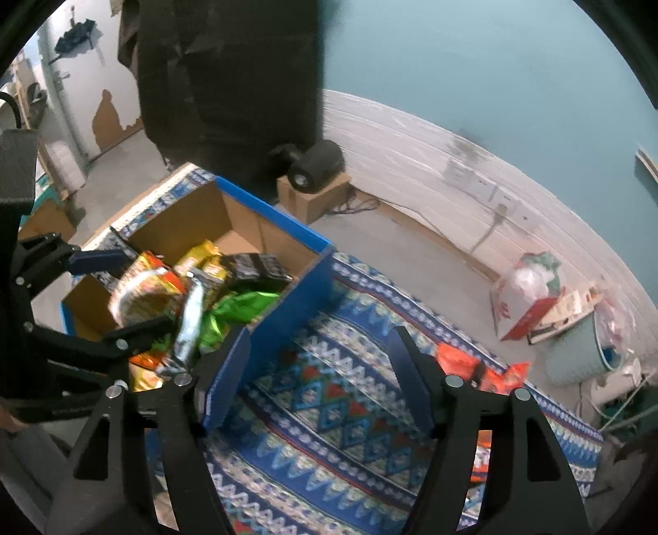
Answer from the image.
The distance from the camera to the point at (x=245, y=452) is 21.4 cm.
The point at (x=154, y=320) and the point at (x=469, y=200) differ in depth, and the closer of them is the point at (x=154, y=320).
From the viewpoint of this photo, the point at (x=258, y=295) is 28.5 cm away.
From the viewpoint of this photo, the point at (x=143, y=311) is 20.9 cm away.
